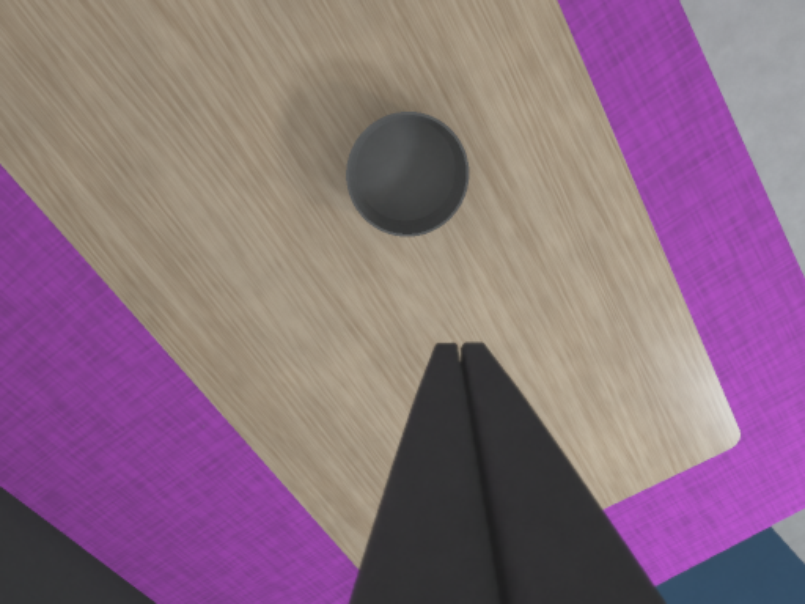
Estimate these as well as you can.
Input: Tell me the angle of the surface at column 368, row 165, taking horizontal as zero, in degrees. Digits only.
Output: 0
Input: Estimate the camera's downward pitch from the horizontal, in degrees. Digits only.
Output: 68
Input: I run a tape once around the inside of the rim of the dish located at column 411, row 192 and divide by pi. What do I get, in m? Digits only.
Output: 0.07
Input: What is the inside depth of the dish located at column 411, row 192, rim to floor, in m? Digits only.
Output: 0.02
